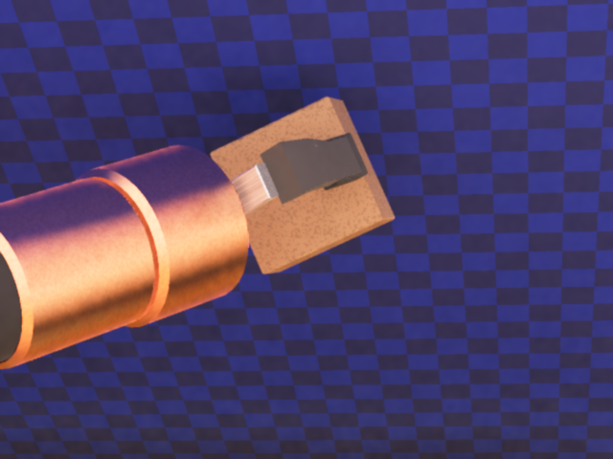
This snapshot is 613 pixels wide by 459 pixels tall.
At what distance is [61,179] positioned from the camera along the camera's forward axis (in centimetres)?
93.7

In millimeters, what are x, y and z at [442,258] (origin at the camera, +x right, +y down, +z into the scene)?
(75, 16, 980)

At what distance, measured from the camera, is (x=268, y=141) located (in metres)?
0.83

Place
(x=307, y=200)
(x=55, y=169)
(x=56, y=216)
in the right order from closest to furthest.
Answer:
(x=56, y=216) < (x=307, y=200) < (x=55, y=169)

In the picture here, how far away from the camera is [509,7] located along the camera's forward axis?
808 millimetres

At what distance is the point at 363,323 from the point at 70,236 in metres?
0.35

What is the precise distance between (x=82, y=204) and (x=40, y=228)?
0.085 feet

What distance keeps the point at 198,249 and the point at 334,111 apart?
0.11m

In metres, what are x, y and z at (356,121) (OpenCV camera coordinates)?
(0.025, -0.054, 0.883)

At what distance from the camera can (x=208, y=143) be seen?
2.967 ft

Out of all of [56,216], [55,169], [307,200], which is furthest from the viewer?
[55,169]

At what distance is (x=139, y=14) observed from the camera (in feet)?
2.71

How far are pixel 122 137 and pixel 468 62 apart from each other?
18.4 cm

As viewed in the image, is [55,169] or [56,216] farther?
[55,169]

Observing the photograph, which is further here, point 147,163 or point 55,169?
point 55,169

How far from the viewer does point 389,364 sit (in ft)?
3.54

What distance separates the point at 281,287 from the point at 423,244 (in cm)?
9.3

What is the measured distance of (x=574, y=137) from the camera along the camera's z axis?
884mm

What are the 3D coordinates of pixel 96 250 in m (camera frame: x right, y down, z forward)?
(-0.085, 0.008, 0.722)

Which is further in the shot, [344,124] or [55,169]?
[55,169]

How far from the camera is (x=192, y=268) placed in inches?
29.69

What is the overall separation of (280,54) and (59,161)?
5.84 inches

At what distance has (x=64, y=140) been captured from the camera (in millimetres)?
908
